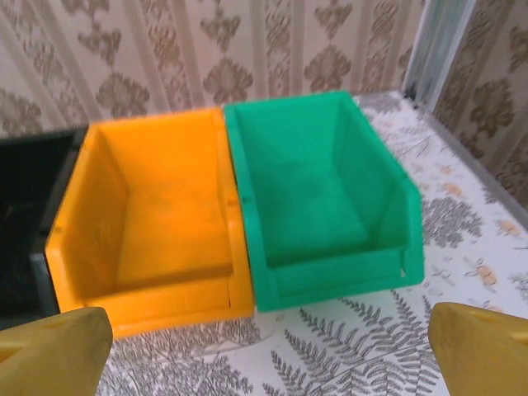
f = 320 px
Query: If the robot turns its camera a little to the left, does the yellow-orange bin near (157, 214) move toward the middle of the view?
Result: yes
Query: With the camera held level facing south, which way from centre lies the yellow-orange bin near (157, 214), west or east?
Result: east
